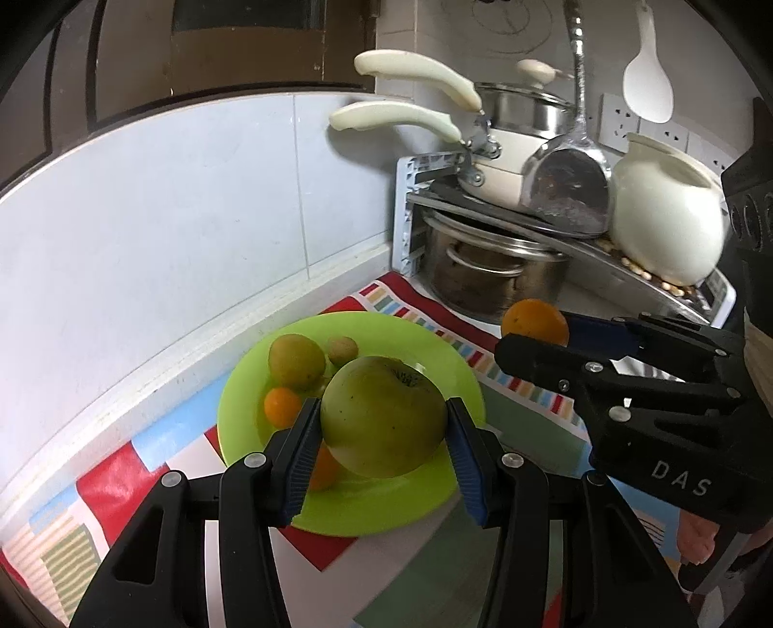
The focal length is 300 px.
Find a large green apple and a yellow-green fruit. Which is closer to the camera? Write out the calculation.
Large green apple: pixel (381, 415), depth ~ 9.2 cm
Yellow-green fruit: pixel (296, 361), depth ~ 22.8 cm
Compare the depths: 9.2 < 22.8
Answer: large green apple
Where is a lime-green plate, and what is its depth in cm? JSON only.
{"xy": [435, 366], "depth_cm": 26.8}
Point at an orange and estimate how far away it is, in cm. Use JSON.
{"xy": [534, 322], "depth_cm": 11.7}
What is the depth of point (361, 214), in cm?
34.1
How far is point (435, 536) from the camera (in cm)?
16.4
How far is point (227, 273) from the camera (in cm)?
23.6
